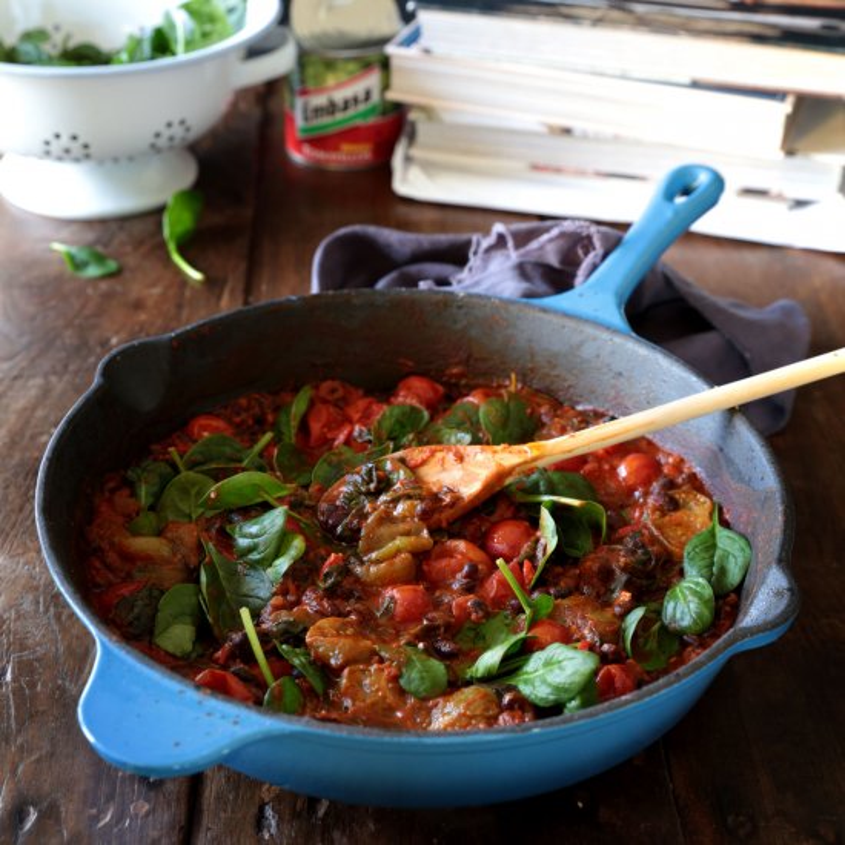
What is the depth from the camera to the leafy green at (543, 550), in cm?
73.0
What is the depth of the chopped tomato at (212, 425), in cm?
80.1
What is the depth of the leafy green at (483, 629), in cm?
70.1
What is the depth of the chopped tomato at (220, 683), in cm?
66.5
